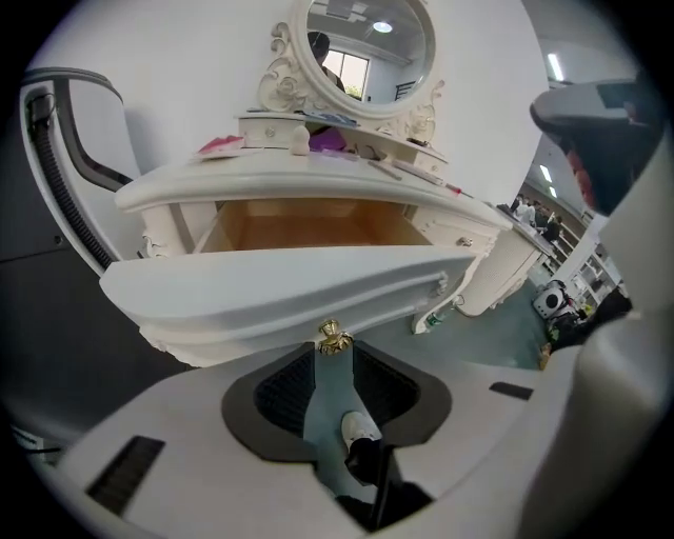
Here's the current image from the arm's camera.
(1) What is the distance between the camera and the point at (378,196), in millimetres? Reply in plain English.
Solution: From the viewpoint of this photo, the point at (378,196) is 216 mm away.
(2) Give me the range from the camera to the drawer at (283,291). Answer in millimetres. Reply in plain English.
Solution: By my estimate, the drawer at (283,291) is 92 mm from the camera.
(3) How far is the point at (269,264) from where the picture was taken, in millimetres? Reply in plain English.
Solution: The camera is separated from the point at (269,264) by 97 mm.
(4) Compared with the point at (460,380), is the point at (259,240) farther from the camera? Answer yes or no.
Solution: no
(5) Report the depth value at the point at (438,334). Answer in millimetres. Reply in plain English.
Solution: In camera coordinates, the point at (438,334) has a depth of 882 mm.
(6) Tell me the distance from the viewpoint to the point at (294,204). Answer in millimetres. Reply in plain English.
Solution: The z-distance from the camera to the point at (294,204) is 365 mm.
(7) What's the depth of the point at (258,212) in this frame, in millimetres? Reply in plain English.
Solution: The z-distance from the camera to the point at (258,212) is 351 mm.
